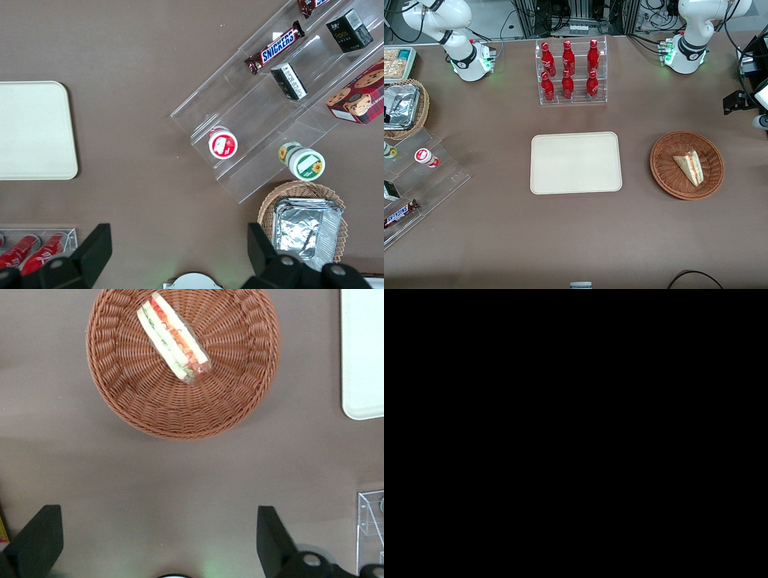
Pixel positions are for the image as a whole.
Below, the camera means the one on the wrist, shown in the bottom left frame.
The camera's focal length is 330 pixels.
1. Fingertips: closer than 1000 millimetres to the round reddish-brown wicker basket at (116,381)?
yes
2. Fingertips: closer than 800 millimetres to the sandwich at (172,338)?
yes
